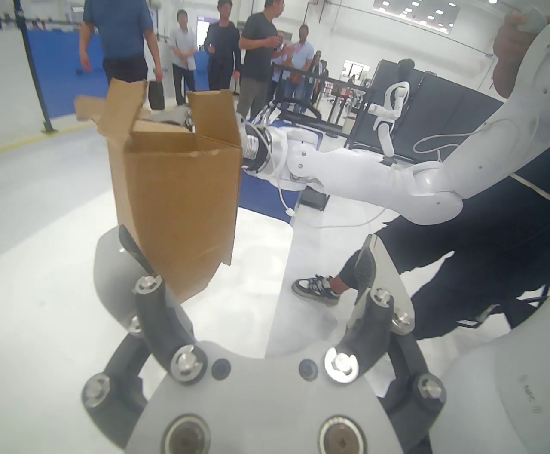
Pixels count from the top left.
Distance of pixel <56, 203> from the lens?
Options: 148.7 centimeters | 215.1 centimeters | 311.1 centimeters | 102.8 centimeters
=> 148.7 centimeters
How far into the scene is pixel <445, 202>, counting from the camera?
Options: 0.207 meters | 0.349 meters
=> 0.349 meters
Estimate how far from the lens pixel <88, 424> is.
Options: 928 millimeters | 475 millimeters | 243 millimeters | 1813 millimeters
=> 243 millimeters
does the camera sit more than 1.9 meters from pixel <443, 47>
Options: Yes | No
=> Yes
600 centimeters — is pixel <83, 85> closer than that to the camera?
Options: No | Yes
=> Yes
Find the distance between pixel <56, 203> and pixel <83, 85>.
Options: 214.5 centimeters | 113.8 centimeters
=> 214.5 centimeters
